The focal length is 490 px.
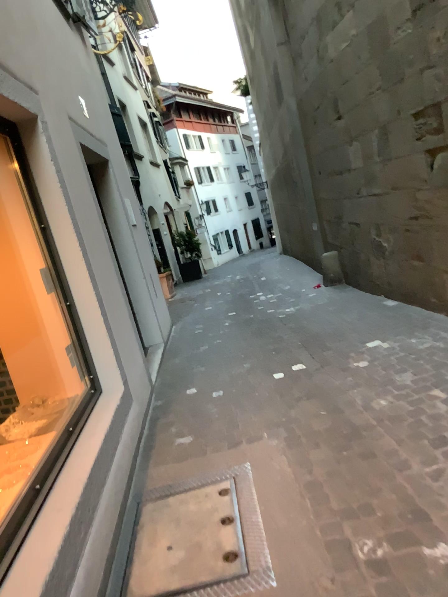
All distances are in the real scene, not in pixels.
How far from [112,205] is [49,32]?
1.49 metres

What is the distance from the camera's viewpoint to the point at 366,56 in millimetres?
4449

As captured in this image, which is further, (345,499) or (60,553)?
(345,499)

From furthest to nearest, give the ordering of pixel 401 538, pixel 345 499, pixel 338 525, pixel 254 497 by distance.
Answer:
pixel 254 497 → pixel 345 499 → pixel 338 525 → pixel 401 538

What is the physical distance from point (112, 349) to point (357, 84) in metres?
3.49

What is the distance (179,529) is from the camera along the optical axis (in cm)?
216

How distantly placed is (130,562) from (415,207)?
347 cm

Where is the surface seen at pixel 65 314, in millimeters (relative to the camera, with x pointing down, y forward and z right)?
(139, 3000, -956)

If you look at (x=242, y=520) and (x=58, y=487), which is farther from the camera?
(x=242, y=520)

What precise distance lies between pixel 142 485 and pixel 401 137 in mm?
3344

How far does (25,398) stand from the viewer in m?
3.05

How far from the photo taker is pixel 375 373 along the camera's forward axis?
336 cm

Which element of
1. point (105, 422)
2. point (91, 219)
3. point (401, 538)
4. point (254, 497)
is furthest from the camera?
point (91, 219)

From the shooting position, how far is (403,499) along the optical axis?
202 centimetres

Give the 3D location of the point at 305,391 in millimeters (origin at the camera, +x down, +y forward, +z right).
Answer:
(677, 3352, 562)

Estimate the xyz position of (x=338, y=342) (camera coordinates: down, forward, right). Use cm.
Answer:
(43, 420, 98)

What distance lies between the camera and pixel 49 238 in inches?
117

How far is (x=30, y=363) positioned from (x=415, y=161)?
10.7ft

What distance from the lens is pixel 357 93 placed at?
4.81 meters

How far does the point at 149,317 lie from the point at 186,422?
6.11ft

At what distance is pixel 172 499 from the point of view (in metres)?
2.40

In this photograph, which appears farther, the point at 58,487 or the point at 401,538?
the point at 58,487

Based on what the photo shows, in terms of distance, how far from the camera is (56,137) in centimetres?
304
